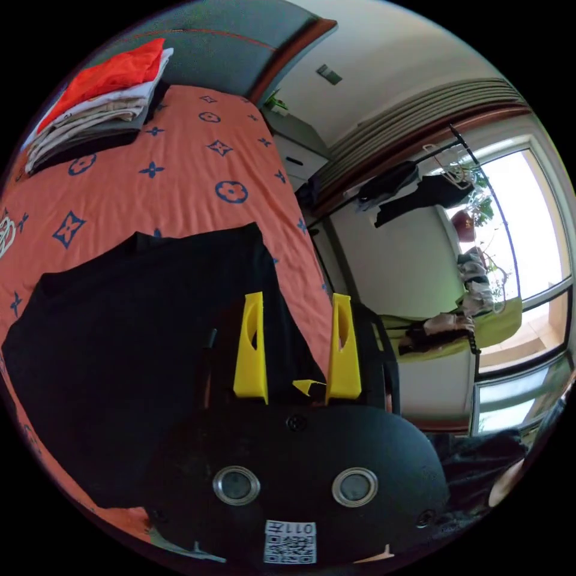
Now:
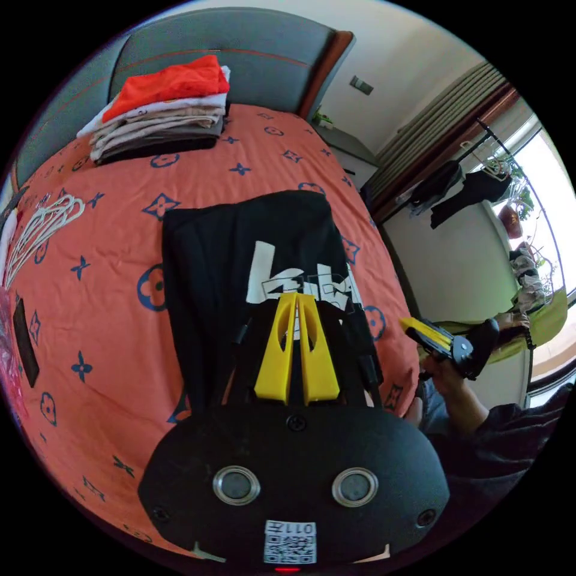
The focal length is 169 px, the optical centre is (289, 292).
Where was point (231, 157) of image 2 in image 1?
[147, 154]
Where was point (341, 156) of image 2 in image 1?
[288, 145]
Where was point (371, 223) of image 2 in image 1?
[300, 227]
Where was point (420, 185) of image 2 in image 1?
[370, 182]
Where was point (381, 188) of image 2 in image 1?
[331, 180]
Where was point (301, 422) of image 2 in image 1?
on the gripper
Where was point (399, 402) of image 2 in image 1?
hidden
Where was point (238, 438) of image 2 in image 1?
on the gripper
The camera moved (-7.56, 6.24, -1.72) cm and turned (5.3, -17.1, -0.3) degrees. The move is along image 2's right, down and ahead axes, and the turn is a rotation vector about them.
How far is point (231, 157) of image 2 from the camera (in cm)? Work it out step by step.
Same point in image 1: (147, 154)
Lens distortion: too large to triangulate
Depth by eye ≈ 31.0 cm
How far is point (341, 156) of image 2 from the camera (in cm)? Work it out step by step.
Same point in image 1: (288, 145)
Lens distortion: too large to triangulate
Depth by eye ≈ 69.2 cm
